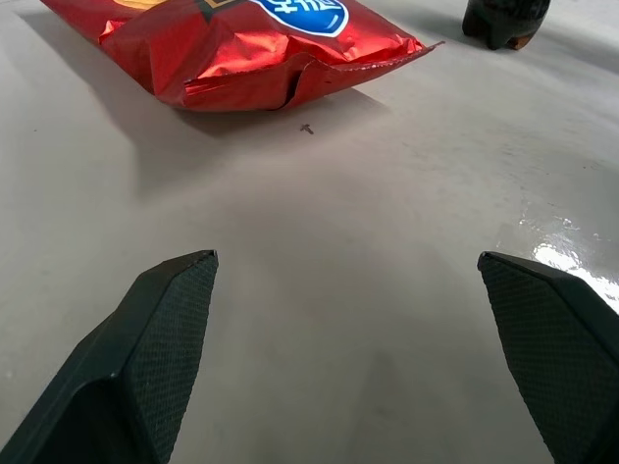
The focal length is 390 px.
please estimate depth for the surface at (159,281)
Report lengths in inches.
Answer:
2.9
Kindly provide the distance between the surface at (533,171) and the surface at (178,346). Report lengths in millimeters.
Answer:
181
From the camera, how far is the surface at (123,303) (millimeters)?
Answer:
68
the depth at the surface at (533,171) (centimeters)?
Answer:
18.6
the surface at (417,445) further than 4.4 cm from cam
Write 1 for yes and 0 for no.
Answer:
1
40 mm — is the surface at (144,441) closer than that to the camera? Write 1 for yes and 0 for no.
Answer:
0
